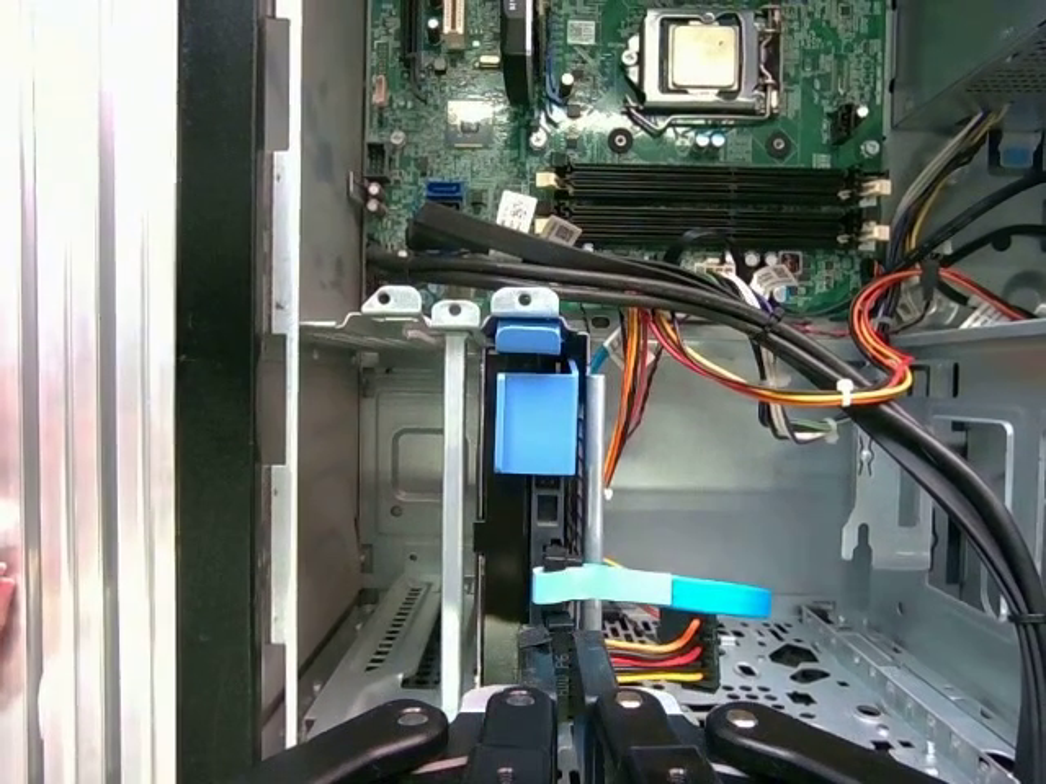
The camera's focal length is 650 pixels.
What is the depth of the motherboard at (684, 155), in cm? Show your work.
Physical size ≈ 24.3 cm
Opposite edges: (366, 155), (881, 155)
Size in pixels = 881 − 366 = 515 px
Depth = focal length × physical size ÷ size in pixels = 650 × 24.3 ÷ 515 = 30.7 cm
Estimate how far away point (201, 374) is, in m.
0.150
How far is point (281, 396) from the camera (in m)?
0.158
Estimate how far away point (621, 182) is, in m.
0.299
